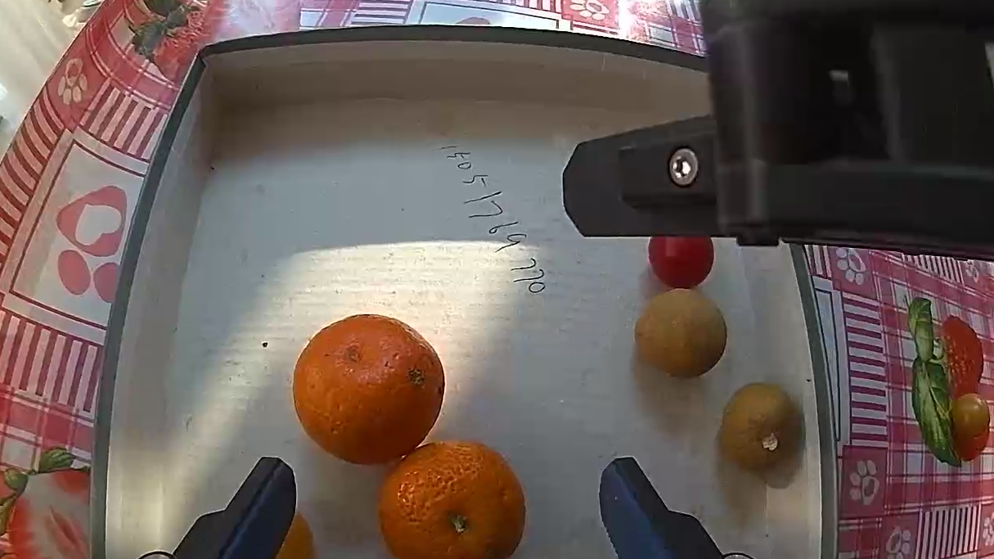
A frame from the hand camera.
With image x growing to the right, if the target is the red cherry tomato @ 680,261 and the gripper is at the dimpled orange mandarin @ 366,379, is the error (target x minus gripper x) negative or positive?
positive
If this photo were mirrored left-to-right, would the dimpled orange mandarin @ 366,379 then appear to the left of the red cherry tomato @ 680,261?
no
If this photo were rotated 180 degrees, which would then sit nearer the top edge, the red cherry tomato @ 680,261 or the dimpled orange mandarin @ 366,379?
the dimpled orange mandarin
